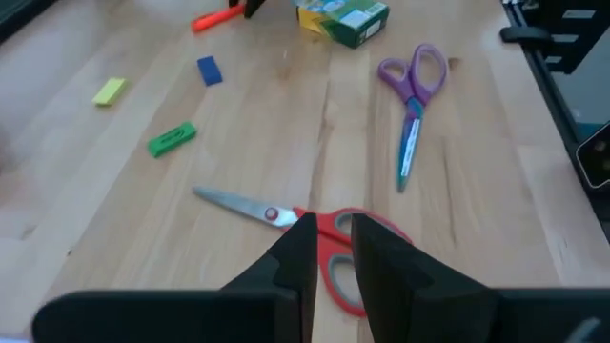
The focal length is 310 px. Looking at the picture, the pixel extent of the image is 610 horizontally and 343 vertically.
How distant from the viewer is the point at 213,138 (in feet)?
1.041

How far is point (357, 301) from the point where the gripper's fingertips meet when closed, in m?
0.130

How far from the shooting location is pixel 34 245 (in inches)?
10.07

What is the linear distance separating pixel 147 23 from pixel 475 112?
0.473 meters

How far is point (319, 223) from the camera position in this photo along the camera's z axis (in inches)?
9.58

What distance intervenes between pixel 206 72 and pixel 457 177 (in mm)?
303

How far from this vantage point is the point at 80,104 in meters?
0.361

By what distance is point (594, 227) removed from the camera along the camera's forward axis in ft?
0.786

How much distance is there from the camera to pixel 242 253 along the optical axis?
242 millimetres

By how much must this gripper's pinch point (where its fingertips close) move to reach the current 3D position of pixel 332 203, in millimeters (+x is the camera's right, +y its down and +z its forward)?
(11, 6, 155)

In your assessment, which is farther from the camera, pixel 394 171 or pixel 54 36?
pixel 54 36

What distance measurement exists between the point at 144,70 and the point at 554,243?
469 mm

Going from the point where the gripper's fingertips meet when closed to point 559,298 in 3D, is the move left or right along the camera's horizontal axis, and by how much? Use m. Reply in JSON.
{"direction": "right", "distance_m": 0.019}

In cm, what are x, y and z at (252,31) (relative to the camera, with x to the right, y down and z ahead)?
(-7.8, -20.1, 43.5)

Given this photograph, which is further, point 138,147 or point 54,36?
point 54,36

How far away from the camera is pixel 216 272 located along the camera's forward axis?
0.235m

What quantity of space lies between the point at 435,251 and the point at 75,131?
0.381 metres

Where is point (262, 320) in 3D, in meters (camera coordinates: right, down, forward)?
(-0.005, 0.017, 0.036)

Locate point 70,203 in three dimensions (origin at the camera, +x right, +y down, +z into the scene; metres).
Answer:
(-0.217, 0.027, 0.279)

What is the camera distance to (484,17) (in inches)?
16.69

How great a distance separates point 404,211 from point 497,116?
156 millimetres

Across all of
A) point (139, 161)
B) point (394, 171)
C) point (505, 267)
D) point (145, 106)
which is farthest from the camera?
point (145, 106)

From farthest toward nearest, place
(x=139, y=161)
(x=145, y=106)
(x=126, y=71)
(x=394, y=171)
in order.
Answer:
(x=126, y=71) > (x=145, y=106) > (x=139, y=161) > (x=394, y=171)

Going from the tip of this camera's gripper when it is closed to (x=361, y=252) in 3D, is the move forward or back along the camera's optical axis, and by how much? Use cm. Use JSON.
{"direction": "back", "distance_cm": 1.9}

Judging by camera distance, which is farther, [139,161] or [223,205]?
[139,161]

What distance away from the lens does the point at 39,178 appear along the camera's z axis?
298mm

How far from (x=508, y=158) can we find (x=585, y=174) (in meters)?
0.056
